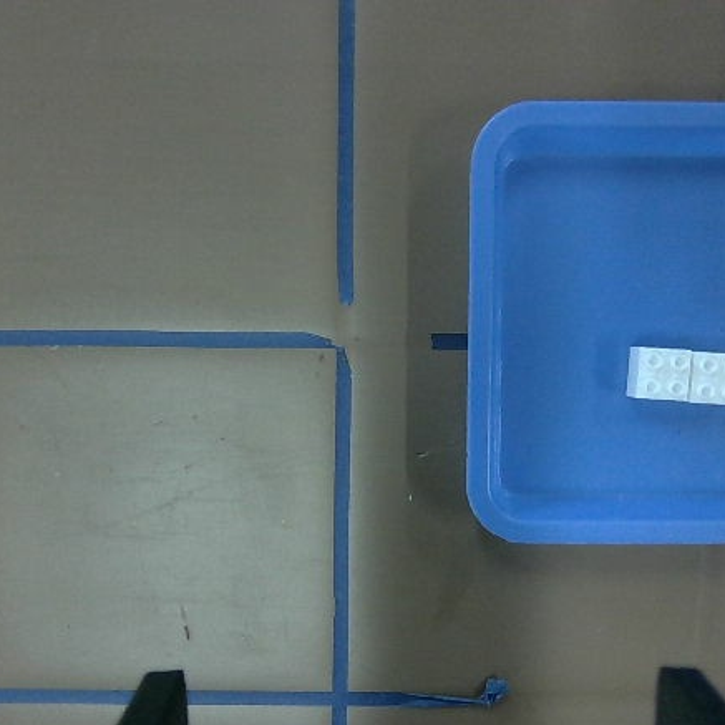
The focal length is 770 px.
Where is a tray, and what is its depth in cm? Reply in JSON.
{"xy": [666, 224], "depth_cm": 48.9}
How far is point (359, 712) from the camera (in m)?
0.52
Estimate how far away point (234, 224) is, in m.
0.49
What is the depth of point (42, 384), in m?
0.50
